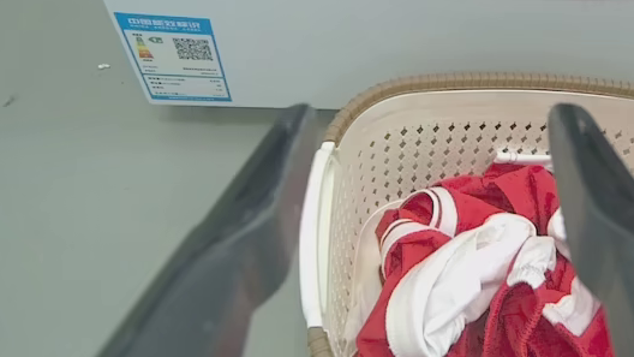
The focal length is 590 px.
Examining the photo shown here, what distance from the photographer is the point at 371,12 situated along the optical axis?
1.378ft

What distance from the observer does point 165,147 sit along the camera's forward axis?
1.800ft

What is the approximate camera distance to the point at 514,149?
0.46 metres

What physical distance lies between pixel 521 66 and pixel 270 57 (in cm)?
20.4

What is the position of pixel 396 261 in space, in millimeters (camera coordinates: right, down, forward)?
(57, 58, 418)

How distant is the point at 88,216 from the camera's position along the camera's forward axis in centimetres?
51.5

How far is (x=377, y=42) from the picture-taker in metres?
0.45

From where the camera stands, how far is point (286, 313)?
0.47 meters

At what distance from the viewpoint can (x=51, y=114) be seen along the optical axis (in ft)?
1.86

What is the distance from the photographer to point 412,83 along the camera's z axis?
0.40 meters

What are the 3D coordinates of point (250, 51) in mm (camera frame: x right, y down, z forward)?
(-52, -101, 471)

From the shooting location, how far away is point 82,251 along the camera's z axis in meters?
0.50

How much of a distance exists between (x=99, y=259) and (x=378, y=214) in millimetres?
219

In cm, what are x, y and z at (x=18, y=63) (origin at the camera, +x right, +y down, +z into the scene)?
(-28.0, -11.1, 59.9)

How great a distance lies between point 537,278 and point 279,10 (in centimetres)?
26.0

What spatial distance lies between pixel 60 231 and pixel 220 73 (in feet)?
0.57

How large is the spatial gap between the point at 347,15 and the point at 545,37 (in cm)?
15.4

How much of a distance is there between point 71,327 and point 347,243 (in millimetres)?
209
